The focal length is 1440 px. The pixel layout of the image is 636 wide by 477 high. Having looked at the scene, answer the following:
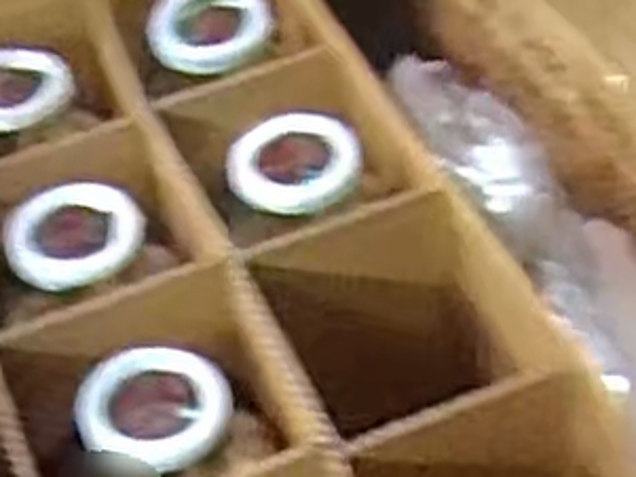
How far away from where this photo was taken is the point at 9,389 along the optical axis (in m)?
0.588

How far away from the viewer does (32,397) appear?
60.0 centimetres

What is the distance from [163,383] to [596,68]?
0.929 ft

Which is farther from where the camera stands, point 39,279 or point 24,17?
point 24,17

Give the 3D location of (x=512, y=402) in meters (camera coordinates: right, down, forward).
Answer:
(0.079, 0.066, 0.577)

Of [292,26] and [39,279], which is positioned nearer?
[39,279]

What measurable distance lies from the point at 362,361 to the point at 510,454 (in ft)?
0.261

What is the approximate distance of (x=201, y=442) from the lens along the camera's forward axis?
56.2 cm

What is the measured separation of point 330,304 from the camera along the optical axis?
25.59 inches

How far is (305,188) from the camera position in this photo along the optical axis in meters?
0.665

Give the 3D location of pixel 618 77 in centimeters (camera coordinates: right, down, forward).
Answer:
(14.5, -7.8, 69.7)

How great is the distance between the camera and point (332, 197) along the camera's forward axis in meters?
0.668

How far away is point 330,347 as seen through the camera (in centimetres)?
65.1

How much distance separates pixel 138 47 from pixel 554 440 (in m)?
0.301

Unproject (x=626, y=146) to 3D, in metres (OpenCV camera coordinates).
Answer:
(0.152, -0.045, 0.710)

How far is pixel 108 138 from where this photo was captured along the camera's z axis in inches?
27.50

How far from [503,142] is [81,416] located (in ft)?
0.721

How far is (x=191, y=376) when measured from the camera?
1.890 feet

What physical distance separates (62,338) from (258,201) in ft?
0.397

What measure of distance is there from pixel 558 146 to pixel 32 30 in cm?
28.5
